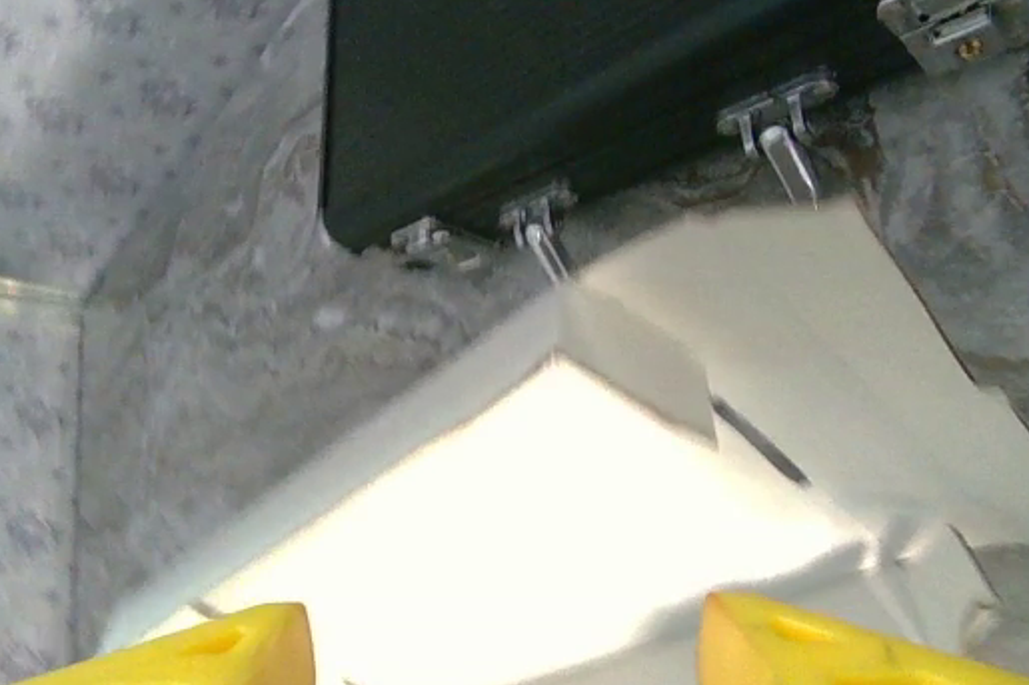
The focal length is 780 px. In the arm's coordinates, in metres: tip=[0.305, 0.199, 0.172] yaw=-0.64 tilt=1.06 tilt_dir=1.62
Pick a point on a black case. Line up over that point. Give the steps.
Black case: pixel (546, 20)
Spot straight below the gripper: (974, 598)
Gap right in the image ≈ -0.070 m
Gap up in the image ≈ 0.177 m
Image right, in the arm's axes = (cos(yaw), sin(yaw)) = (cos(-0.64), sin(-0.64)) = (0.802, -0.597)
Image up, in the arm's axes = (-sin(yaw), cos(yaw)) = (0.597, 0.802)
Move = gap right × image right + gap up × image up = -0.070 × (0.802, -0.597) + 0.177 × (0.597, 0.802) = (0.050, 0.184) m
Target = tip + move = (0.305, 0.199) + (0.050, 0.184) = (0.355, 0.383) m
Distance to move = √(0.050² + 0.184²) = 0.191 m
Already lined up (within 0.02 m)? 0.191 ≥ 0.02, so no
